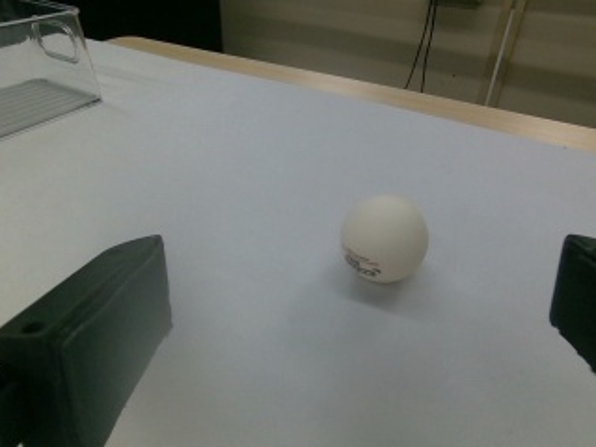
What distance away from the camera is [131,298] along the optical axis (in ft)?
0.231

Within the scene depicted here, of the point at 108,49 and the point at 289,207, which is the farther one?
the point at 108,49

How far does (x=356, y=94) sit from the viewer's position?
17.13 inches

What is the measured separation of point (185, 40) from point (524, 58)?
3.473ft

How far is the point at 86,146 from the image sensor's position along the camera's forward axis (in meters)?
0.300

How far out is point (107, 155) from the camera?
0.289 m

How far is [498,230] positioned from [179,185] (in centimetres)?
19.3

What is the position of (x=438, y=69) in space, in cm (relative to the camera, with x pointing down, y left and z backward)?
(-53.7, -49.2, -138.0)

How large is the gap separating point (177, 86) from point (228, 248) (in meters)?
0.242

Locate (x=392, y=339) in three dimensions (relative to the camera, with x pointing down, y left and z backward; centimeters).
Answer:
(4.9, -3.9, -16.7)

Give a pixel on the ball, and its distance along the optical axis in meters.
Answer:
[384,239], 0.170 meters

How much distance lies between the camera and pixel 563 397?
144 millimetres

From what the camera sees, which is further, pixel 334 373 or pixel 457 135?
pixel 457 135

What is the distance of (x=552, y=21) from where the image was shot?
45.47 inches

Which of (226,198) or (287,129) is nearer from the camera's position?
(226,198)

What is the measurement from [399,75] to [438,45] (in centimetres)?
17.0

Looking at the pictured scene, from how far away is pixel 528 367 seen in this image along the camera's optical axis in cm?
15.4

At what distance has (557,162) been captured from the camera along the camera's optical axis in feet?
0.919
